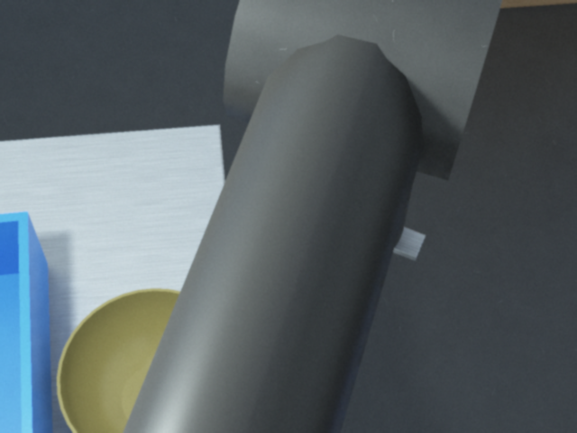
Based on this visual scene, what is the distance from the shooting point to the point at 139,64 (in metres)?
2.380

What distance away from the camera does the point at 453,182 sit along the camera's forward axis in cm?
227.0

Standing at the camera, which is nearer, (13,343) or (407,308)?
(13,343)

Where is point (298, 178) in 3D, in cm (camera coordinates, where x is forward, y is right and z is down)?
(43.8, 0.4, -1.5)

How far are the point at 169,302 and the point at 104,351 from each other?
0.081 m

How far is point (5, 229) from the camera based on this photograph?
1104 millimetres

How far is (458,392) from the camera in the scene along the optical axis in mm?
2070

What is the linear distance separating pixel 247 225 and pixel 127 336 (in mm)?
740

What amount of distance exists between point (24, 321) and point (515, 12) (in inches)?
66.43

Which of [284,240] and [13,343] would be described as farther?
[13,343]

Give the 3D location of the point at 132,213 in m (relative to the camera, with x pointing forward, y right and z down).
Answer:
(1.235, -0.168, -0.003)

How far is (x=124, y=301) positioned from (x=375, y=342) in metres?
1.052

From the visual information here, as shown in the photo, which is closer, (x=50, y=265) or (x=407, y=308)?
(x=50, y=265)

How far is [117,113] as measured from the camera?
2324 mm

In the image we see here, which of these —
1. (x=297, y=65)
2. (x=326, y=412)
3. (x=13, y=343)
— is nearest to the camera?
(x=326, y=412)

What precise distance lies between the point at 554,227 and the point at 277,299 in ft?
6.217

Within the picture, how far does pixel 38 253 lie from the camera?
1.139 m

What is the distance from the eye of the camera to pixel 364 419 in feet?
6.702

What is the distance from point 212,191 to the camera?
1249 millimetres

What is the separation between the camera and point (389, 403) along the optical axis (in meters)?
2.058

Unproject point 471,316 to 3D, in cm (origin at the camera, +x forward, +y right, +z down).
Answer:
(214.0, 34.2, 18.7)

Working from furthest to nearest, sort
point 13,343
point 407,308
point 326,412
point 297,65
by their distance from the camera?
point 407,308, point 13,343, point 297,65, point 326,412

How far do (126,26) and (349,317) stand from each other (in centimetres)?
208.0
